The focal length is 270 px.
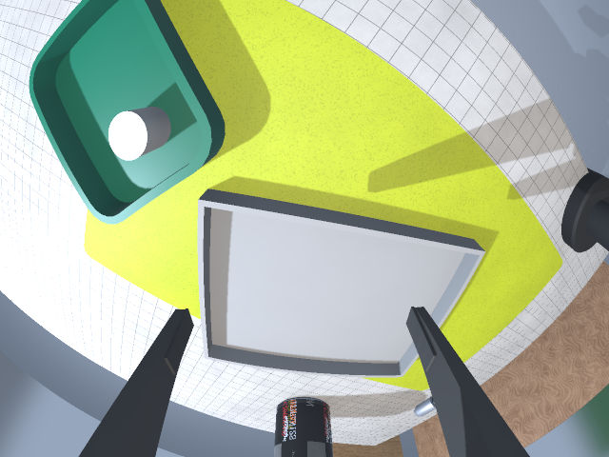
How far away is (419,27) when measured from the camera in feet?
0.416

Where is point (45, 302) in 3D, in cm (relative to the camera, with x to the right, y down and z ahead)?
(-35.9, 10.2, 24.4)

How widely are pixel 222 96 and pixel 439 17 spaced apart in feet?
0.492

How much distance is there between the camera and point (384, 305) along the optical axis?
0.739 ft

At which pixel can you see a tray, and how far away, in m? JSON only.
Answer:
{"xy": [320, 286], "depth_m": 0.214}

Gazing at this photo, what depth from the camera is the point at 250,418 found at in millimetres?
350

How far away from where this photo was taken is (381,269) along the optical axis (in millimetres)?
207

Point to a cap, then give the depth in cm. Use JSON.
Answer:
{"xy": [138, 132], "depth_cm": 12.5}

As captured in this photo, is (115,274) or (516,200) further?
(115,274)

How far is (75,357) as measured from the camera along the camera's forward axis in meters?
1.539

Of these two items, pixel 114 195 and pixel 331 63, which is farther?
pixel 114 195

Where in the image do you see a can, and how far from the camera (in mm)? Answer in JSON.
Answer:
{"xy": [303, 428], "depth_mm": 264}

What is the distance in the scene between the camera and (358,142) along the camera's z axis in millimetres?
164

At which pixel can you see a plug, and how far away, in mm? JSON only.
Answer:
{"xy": [424, 407], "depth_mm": 321}

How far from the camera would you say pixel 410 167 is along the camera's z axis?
6.74 inches

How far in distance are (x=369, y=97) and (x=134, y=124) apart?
0.456 feet

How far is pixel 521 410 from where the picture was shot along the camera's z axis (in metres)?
0.326

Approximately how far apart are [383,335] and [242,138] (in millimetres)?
217

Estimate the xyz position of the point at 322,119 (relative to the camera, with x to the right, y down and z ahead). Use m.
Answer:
(0.011, -0.067, 0.157)

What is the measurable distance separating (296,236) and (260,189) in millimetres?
42
